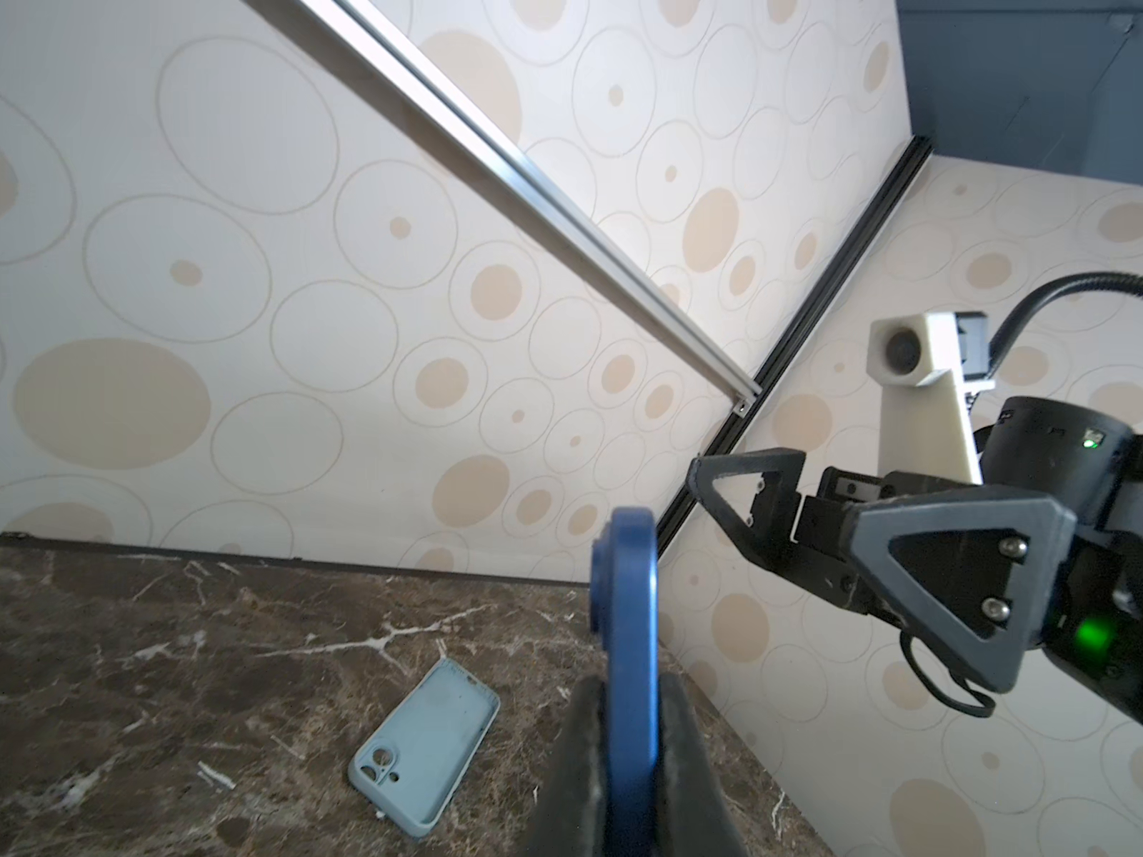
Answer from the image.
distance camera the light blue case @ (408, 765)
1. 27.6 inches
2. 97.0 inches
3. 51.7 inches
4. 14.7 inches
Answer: 4
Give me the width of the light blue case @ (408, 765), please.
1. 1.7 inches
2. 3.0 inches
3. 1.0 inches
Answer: 2
